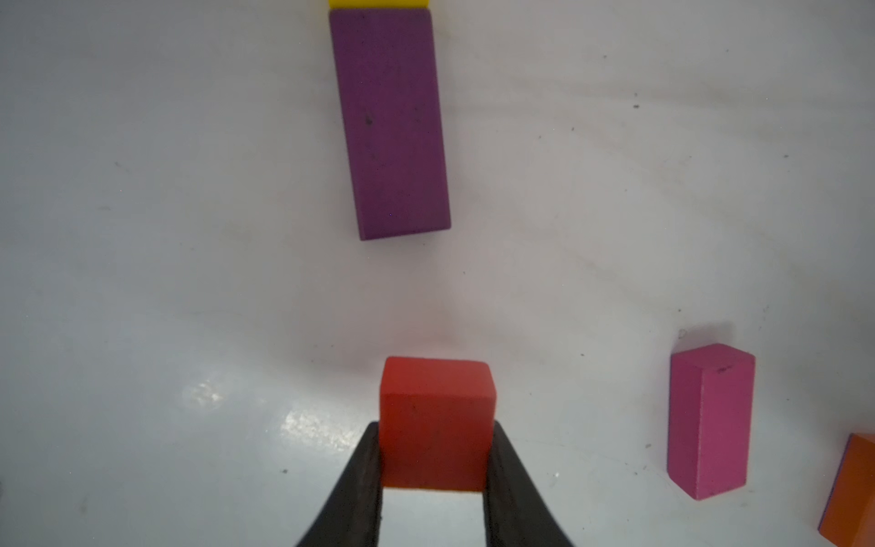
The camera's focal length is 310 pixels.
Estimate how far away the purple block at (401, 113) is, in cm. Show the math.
Actual size ~ 2.8 cm
Edge pixels: (343, 120), (439, 109)
Size in the image = sqrt((439 - 343)**2 + (120 - 109)**2) = 97 px
Depth = focal length * actual size / size in the image = 310 * 2.8 / 97 = 8.9 cm
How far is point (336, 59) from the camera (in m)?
0.08
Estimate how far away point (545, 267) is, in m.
0.12
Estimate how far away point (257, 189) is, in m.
0.10
